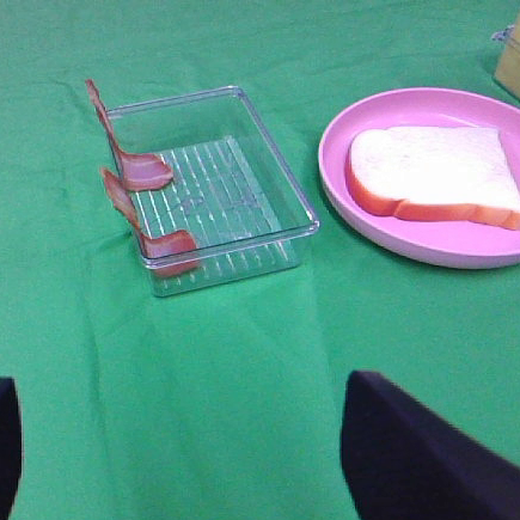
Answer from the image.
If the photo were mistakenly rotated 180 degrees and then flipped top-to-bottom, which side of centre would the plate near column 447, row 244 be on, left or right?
left

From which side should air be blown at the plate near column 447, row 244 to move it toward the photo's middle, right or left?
right

